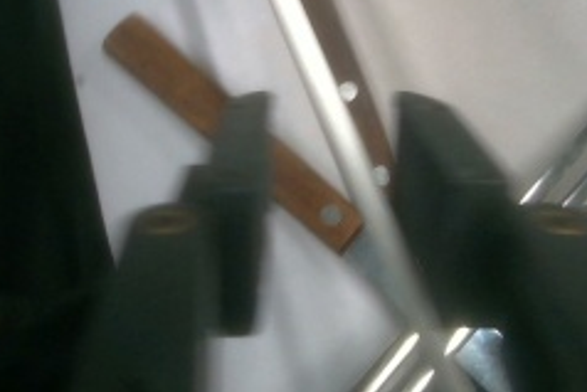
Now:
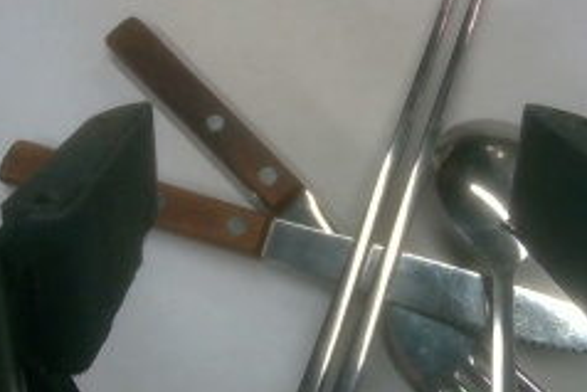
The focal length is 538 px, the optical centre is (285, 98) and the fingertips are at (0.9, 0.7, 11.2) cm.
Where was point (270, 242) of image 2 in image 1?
[354, 247]
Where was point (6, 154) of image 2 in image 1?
[116, 25]
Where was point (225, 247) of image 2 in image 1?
[312, 232]
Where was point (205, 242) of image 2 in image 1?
[292, 216]
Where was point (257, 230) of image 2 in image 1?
[349, 229]
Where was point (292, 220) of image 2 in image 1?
[380, 239]
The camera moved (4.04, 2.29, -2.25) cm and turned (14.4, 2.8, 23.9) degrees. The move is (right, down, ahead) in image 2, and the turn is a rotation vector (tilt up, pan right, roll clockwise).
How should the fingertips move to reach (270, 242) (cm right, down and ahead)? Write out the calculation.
In image 1: (354, 247)
Lens distortion: small
With the camera's turn undone = (354, 247) rotated by (-14.4, -2.8, -23.9) degrees = (423, 360)
Shift in x = 423 - 270 = 153 px
Pixels from centre = 423 - 285 = 138 px
Depth = (focal length * move right - pixels from centre * move ahead) / shift = (538 * 4.04 - 138 * (-2.25)) / 153 = (2173.52 - (-310.5)) / 153 = 2484.02 / 153 = 16.2 cm
Right of the camera = (x - centre x) * depth / focal length = (270 - 285) * 16.2 / 538 = -0.5 cm
Down from the camera = (y - centre y) * depth / focal length = (242 - 98) * 16.2 / 538 = 4.3 cm
Offset = (right, down, depth) - fingertips = (-0.5, 4.3, 16.2) - (0.9, 0.7, 11.2) = (-1.4, 3.6, 5.0) cm
Between the fingers? no
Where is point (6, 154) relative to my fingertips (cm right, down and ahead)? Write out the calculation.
In image 1: (116, 25)
Lens distortion: small
With the camera's turn undone = (116, 25) rotated by (-14.4, -2.8, -23.9) degrees = (97, 240)
Shift in x = 97 - 6 = 91 px
Pixels from centre = 97 - 285 = -188 px
Depth = (focal length * move right - pixels from centre * move ahead) / shift = (538 * 4.04 - (-188) * (-2.25)) / 91 = (2173.52 - 423) / 91 = 1750.52 / 91 = 19.2 cm
Right of the camera = (x - centre x) * depth / focal length = (6 - 285) * 19.2 / 538 = -10.0 cm
Down from the camera = (y - centre y) * depth / focal length = (154 - 98) * 19.2 / 538 = 2.0 cm
Offset = (right, down, depth) - fingertips = (-10.0, 2.0, 19.2) - (0.9, 0.7, 11.2) = (-10.9, 1.3, 8.0) cm
Between the fingers? no
